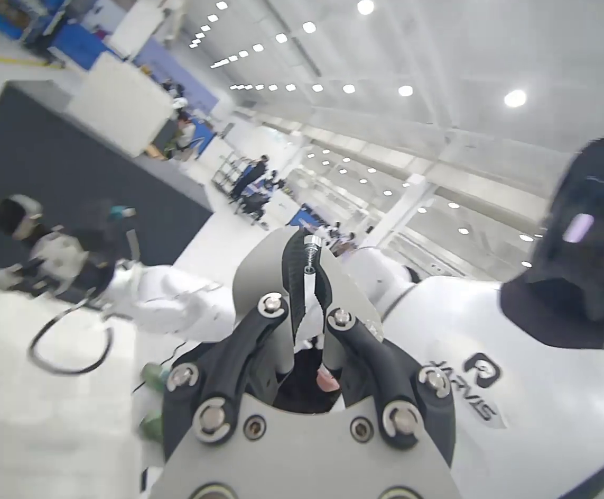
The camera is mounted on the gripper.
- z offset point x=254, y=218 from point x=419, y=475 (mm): 5665
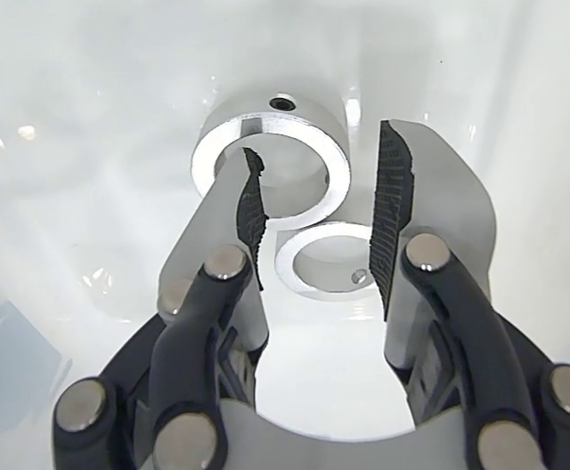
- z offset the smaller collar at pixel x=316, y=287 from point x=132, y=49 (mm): 60
